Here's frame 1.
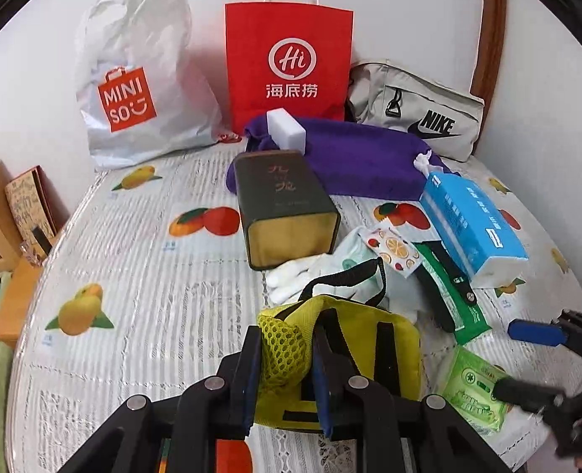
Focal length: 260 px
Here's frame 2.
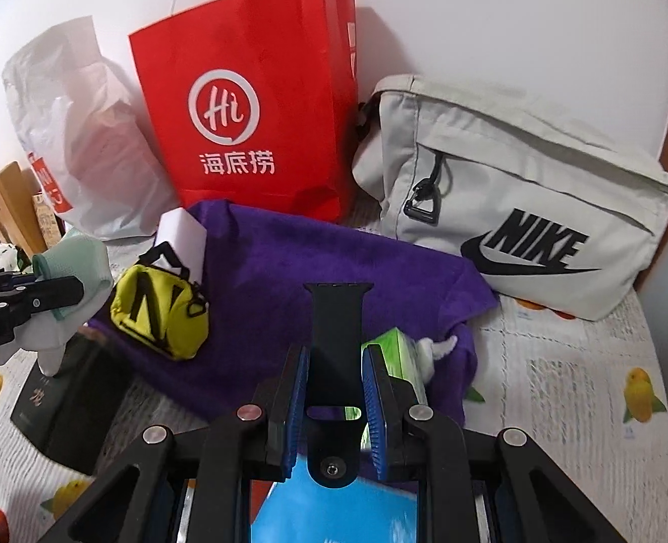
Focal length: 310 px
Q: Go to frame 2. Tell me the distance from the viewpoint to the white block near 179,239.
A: Approximately 27.1 cm.
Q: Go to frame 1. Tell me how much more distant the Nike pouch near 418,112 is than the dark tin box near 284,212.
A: 23.7 cm behind.
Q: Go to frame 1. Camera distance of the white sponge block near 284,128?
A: It's roughly 36.2 cm from the lens.
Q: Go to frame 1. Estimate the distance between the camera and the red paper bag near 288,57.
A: It's roughly 38.2 cm from the lens.
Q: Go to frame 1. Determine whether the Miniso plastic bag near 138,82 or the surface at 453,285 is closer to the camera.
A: That's the surface at 453,285.
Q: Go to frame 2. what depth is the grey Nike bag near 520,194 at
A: The camera is 21.6 cm from the grey Nike bag near 520,194.
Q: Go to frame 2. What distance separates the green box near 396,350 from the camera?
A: It's about 19.4 cm away.
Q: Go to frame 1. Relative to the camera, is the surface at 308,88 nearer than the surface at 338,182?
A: no
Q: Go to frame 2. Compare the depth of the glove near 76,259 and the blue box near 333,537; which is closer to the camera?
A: It's the blue box.
